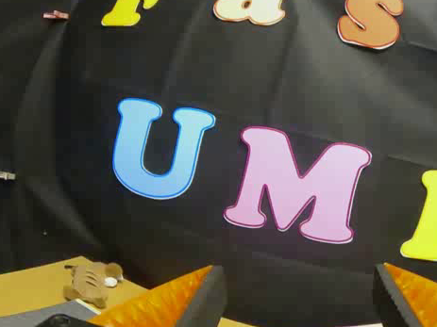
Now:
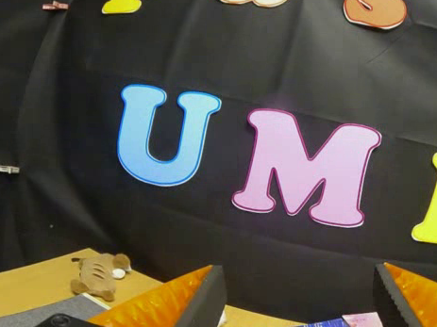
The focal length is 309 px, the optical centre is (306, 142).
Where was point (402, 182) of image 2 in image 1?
[391, 200]
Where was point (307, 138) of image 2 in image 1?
[298, 156]
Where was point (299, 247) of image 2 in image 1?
[288, 261]
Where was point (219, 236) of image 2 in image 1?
[209, 249]
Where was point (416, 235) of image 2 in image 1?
[405, 251]
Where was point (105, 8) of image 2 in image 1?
[104, 20]
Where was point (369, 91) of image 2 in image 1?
[361, 110]
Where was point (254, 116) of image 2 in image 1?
[247, 133]
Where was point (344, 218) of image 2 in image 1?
[334, 234]
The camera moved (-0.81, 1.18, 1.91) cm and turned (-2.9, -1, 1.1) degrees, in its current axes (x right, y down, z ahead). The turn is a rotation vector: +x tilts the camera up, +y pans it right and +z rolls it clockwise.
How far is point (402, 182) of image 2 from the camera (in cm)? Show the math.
Same point in image 1: (391, 200)
Lens distortion: too large to triangulate
Depth by eye: about 81.7 cm
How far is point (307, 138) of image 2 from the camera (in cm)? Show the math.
Same point in image 1: (298, 156)
Lens distortion: small
With the camera's turn undone = (298, 156) rotated by (2.9, 1, -1.1) degrees = (304, 140)
Disparity in x = 304 - 307 = -3 px, too small to triangulate
Depth by eye: about 82.3 cm
